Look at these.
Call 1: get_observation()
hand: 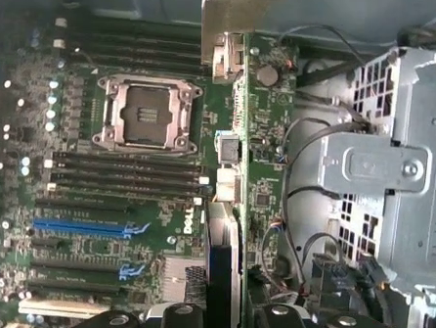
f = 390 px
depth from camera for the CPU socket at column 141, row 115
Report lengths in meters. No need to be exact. 0.38
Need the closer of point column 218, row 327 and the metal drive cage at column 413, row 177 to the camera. point column 218, row 327
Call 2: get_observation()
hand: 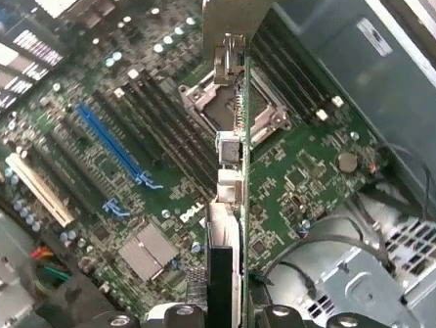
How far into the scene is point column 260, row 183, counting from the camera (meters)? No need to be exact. 0.39
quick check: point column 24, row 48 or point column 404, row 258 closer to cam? point column 24, row 48
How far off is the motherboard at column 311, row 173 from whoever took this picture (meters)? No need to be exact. 0.39
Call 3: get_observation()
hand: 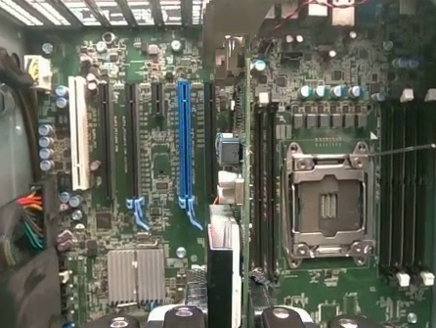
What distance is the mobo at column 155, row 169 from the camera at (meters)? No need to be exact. 0.31
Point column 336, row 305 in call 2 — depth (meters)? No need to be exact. 0.31
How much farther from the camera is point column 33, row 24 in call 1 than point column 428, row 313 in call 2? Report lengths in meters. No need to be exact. 0.05
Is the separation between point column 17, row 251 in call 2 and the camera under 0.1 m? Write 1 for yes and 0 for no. 0
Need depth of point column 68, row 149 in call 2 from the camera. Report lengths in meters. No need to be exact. 0.37
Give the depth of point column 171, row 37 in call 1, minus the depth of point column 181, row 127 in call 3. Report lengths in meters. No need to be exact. 0.08
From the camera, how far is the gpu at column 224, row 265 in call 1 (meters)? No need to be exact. 0.13
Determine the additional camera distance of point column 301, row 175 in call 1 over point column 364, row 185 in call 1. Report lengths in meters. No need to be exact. 0.09
